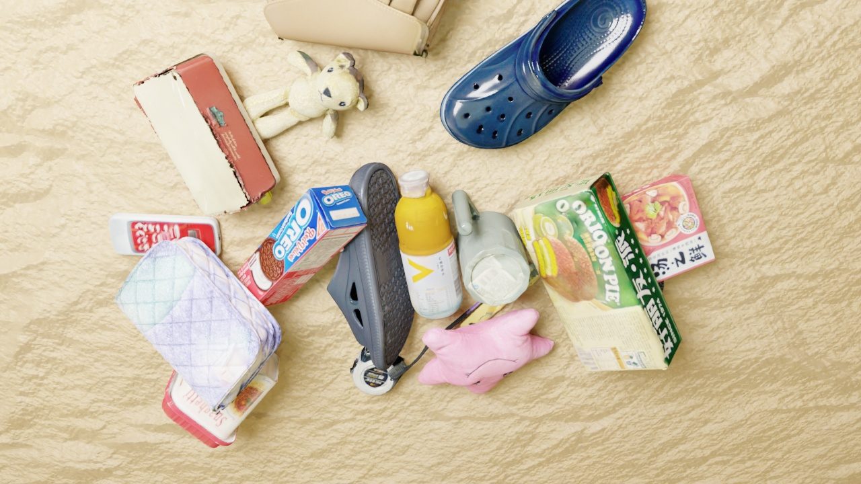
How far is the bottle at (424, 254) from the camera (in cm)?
75.9
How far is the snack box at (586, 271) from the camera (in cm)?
74.8
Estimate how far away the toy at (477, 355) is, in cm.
84.0
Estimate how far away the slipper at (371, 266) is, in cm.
77.6
